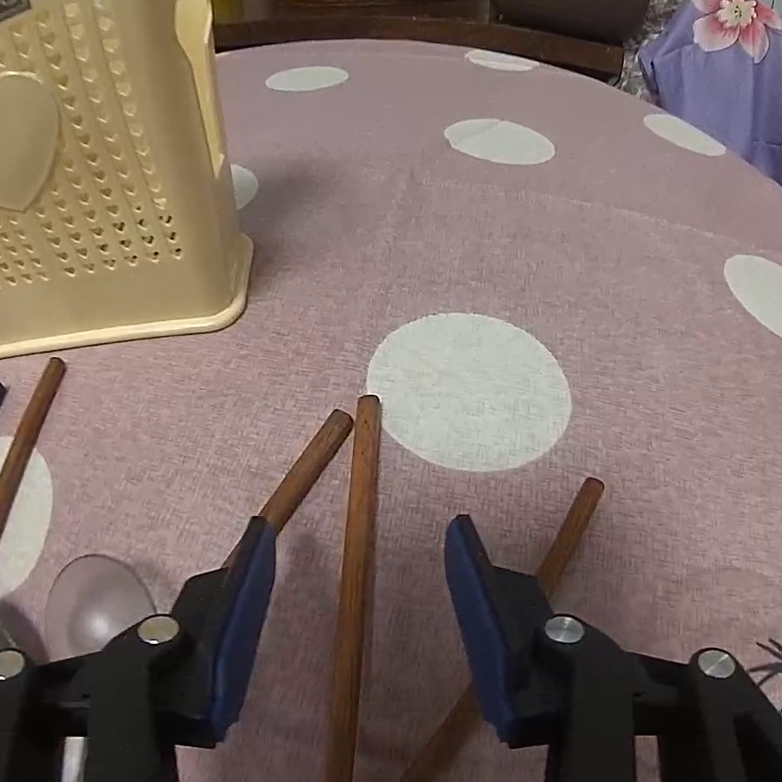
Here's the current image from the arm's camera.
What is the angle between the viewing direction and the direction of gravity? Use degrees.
38
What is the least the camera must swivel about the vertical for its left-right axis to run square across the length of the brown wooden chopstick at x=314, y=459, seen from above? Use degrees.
28
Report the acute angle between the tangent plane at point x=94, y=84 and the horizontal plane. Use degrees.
88
